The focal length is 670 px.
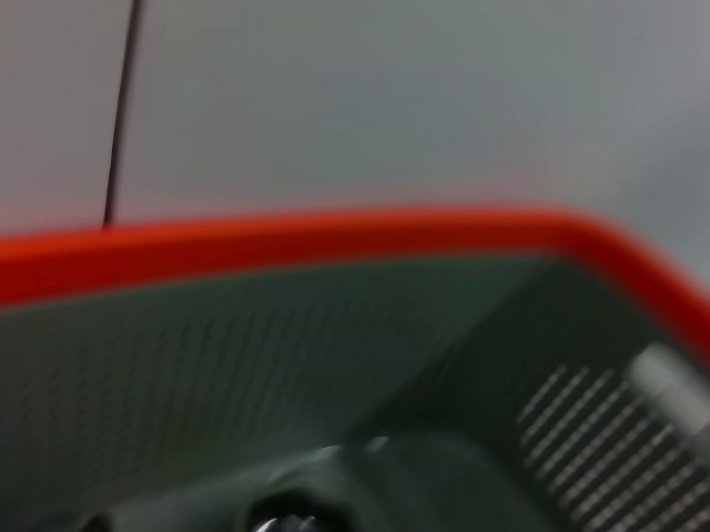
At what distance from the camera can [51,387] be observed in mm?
260

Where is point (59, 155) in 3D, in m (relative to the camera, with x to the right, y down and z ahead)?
(-0.087, -0.035, 0.207)

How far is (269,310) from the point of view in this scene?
294mm

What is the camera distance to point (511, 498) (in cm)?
43.3

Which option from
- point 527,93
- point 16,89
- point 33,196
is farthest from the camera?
point 527,93

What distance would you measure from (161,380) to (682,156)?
34.0cm

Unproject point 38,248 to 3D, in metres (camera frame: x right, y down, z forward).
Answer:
(-0.098, -0.007, 0.215)

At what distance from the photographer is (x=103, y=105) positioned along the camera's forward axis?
0.666 ft

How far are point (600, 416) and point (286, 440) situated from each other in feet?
0.575

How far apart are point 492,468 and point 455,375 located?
0.247 ft

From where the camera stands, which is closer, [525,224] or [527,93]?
[527,93]

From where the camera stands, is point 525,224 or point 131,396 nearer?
point 131,396

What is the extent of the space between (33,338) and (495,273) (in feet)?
0.730

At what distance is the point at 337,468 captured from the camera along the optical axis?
0.412 meters

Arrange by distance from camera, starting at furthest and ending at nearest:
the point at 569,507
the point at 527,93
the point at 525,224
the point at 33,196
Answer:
the point at 569,507 → the point at 525,224 → the point at 527,93 → the point at 33,196

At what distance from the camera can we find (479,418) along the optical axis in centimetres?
42.5

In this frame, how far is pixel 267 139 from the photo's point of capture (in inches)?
9.50

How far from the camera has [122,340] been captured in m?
0.260

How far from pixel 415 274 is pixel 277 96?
0.419 feet

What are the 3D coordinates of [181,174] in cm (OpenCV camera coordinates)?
(-5.7, -3.3, 23.4)

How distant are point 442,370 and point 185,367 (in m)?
0.171

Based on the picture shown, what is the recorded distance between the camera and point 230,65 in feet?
0.700

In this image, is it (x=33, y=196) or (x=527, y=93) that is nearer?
(x=33, y=196)
